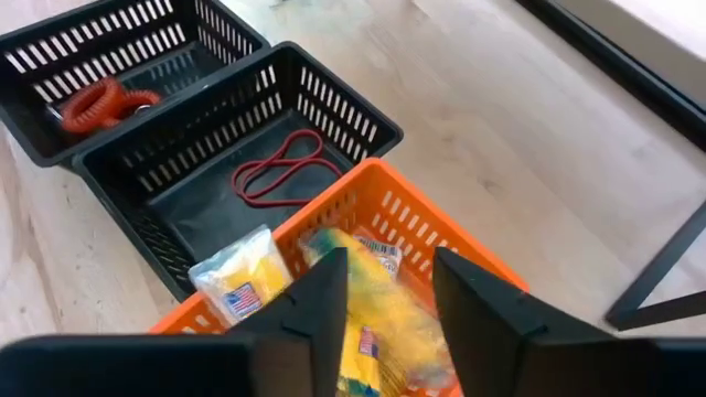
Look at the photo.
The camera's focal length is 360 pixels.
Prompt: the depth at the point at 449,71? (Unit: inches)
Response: 13 inches

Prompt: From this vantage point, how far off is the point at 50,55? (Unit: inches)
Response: 10 inches

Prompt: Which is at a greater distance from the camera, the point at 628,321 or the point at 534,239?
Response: the point at 534,239

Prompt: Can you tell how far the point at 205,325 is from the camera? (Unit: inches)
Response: 7 inches

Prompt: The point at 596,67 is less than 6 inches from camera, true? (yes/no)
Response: no

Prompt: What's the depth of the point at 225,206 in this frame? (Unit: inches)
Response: 10 inches

